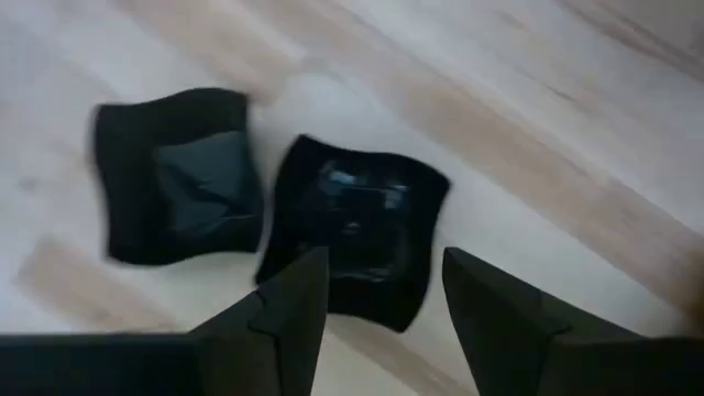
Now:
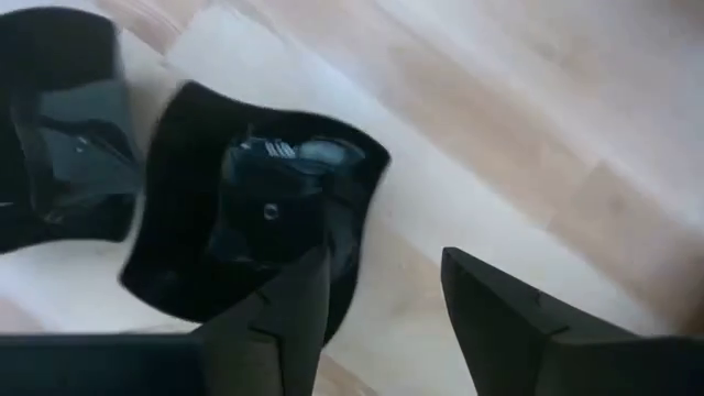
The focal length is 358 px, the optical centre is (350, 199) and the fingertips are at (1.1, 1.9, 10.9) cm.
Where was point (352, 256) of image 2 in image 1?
[421, 263]
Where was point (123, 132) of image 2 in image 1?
[248, 172]
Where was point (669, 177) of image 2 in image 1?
[670, 191]
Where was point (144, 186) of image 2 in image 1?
[272, 209]
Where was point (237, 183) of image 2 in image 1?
[321, 205]
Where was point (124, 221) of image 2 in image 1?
[256, 237]
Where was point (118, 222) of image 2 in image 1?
[249, 238]
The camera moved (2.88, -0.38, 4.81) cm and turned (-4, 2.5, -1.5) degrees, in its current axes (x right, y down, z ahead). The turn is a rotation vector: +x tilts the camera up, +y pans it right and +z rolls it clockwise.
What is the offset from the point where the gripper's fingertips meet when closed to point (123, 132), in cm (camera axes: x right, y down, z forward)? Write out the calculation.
In image 1: (248, 172)
Lens distortion: small
Corrected for the turn = (248, 172) rotated by (4, -2.5, 1.5) degrees = (231, 143)
Shift in x = 231 - 123 = 108 px
Pixels from centre = 231 - 350 = -119 px
Depth = (focal length × move right - pixels from centre × move ahead) / shift = (358 × 2.88 - (-119) × 4.81) / 108 = (1031.04 - (-572.39)) / 108 = 1603.43 / 108 = 14.8 cm
Right of the camera = (x - centre x) × depth / focal length = (123 - 350) × 14.8 / 358 = -9.4 cm
Down from the camera = (y - centre y) × depth / focal length = (132 - 199) × 14.8 / 358 = -2.8 cm
Offset = (right, down, depth) - fingertips = (-9.4, -2.8, 14.8) - (1.1, 1.9, 10.9) = (-10.5, -4.7, 3.9) cm
Between the fingers? no
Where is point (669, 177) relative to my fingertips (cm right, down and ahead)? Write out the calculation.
In image 1: (670, 191)
Lens distortion: small, but there's too little parallax to triangulate reliably
Estimated depth ≈ 16.5 cm
Right of the camera ≈ 14.9 cm
Down from the camera ≈ -1.0 cm
Offset = (right, down, depth) - fingertips = (14.9, -1.0, 16.5) - (1.1, 1.9, 10.9) = (13.8, -2.9, 5.6) cm
Between the fingers? no
